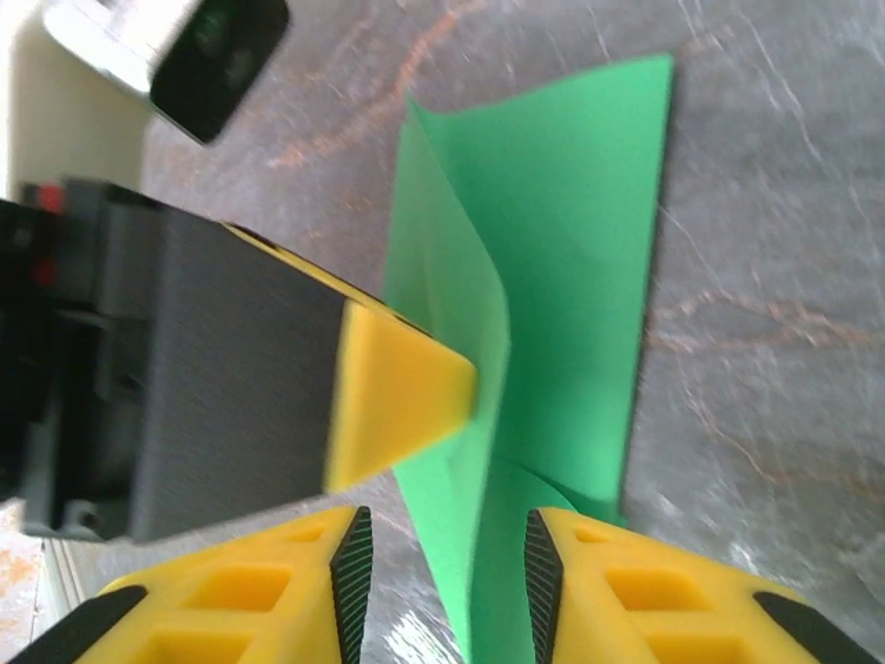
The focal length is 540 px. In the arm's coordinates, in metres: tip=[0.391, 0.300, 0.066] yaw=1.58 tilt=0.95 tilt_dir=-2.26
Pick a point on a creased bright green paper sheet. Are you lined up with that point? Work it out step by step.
Creased bright green paper sheet: pixel (527, 194)
Spot straight below the gripper: (591, 493)
Gap right in the picture ≈ -0.014 m
Gap up in the picture ≈ 0.074 m
Picture right, in the arm's axes = (cos(yaw), sin(yaw)) = (cos(1.58), sin(1.58)) = (-0.009, 1.000)
Picture up, in the arm's axes = (-sin(yaw), cos(yaw)) = (-1.000, -0.009)
Move = gap right × picture right + gap up × picture up = -0.014 × (-0.009, 1.000) + 0.074 × (-1.000, -0.009) = (-0.074, -0.015) m
Target = tip + move = (0.391, 0.300) + (-0.074, -0.015) = (0.317, 0.285) m
Distance to move = √((-0.074)² + (-0.015)²) = 0.076 m
Lined up (within 0.02 m)? 0.076 ≥ 0.02, so no
